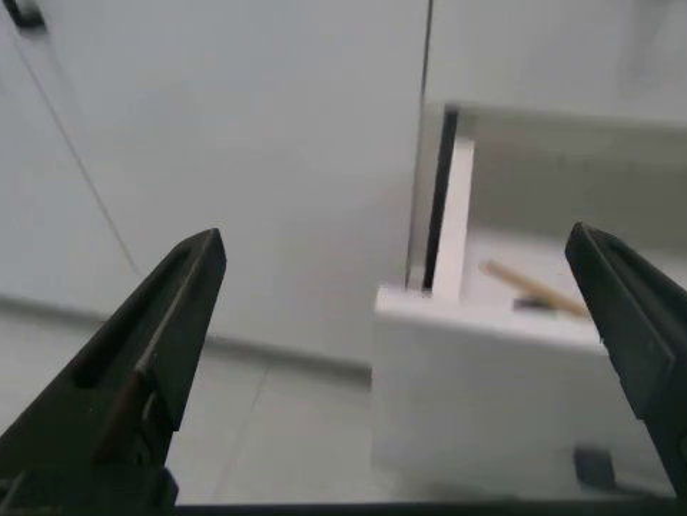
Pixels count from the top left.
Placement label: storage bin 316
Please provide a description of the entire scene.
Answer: The photograph shows pale cabinet fronts above a light tiled floor, with a white drawer pulled open on the right. A tan, stick-like object and a small dark item lie inside the drawer. Two dark gripper fingers extend into view from the left and right edges, and the image is somewhat blurred.
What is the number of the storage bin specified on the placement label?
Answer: The specified storage bin is number 316.
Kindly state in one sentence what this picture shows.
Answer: The picture shows a robotic or hand-held gripper with two dark fingers in front of white cabinetry with an open drawer.
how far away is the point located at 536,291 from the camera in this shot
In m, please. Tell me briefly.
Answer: Approximately 0.487 m.
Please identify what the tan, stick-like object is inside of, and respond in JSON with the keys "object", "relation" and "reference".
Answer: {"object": "tan stick-like object", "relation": "in", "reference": "open white drawer"}
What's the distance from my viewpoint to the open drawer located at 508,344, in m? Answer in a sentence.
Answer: The camera is 0.240 m from the open drawer located at 508,344.
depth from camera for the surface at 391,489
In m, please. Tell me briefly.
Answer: Close to 0.693 m.
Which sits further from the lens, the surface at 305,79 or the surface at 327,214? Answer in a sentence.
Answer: The surface at 327,214 is more distant.
